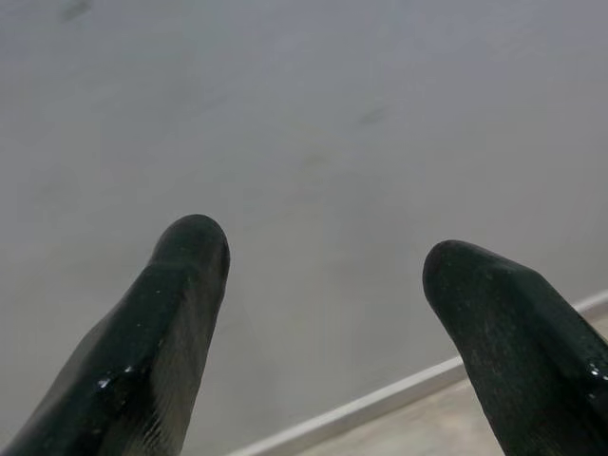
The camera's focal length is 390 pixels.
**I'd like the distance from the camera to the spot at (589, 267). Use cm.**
Roughly 80.9 centimeters from the viewpoint.

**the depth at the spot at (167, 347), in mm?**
Maybe 60 millimeters.

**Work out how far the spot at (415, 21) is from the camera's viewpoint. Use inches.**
Somewhere near 15.5 inches.

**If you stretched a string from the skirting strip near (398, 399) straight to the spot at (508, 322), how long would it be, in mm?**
Roughly 832 millimeters in a straight line.

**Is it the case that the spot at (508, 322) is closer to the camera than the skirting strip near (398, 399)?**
Yes

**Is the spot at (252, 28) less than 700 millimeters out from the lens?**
Yes

